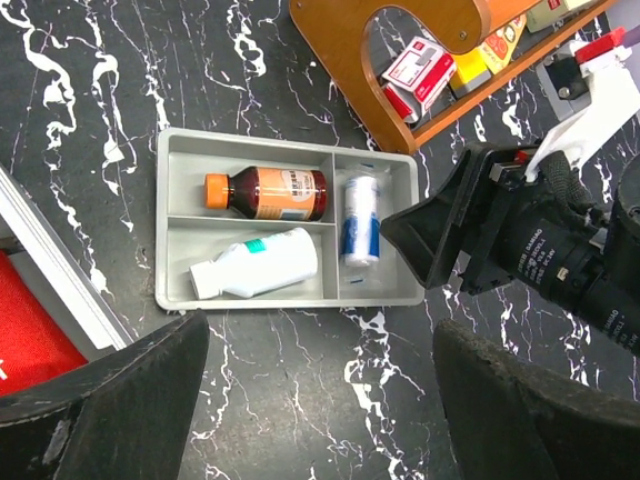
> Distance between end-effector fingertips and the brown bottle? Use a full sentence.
The brown bottle sits 222 mm from the gripper's fingertips.
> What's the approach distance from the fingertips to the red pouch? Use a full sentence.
Projected onto the approach axis, the distance from the fingertips to the red pouch comes to 60 mm.
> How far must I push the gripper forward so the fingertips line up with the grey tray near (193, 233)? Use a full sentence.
The along-axis distance from the fingertips to the grey tray near (193, 233) works out to 178 mm.
